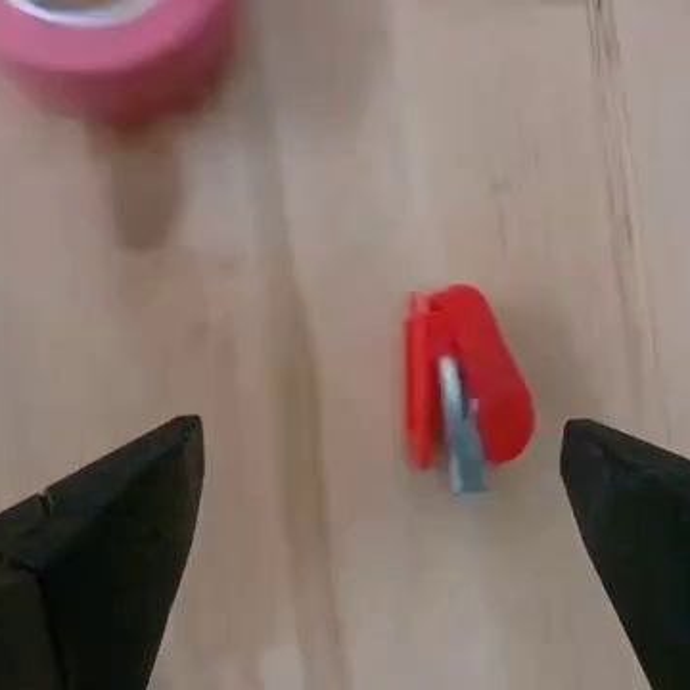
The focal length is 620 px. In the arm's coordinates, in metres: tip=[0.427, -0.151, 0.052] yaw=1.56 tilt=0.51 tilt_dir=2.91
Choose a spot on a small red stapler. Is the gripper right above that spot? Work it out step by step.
Small red stapler: pixel (464, 393)
Going straight down, the gripper lands at: (353, 454)
Gap right in the picture ≈ 0.019 m
Gap up in the picture ≈ 0.012 m
Picture right, in the arm's axes = (cos(yaw), sin(yaw)) = (cos(1.56), sin(1.56)) = (0.011, 1.000)
Picture up, in the arm's axes = (-sin(yaw), cos(yaw)) = (-1.000, 0.011)
Move = gap right · picture right + gap up · picture up = 0.019 · (0.011, 1.000) + 0.012 · (-1.000, 0.011) = (-0.012, 0.019) m
Target = tip + move = (0.427, -0.151) + (-0.012, 0.019) = (0.415, -0.132) m
Length of the move = √((-0.012)² + 0.019²) = 0.022 m
Lined up (within 0.02 m)? 0.022 ≥ 0.02, so no
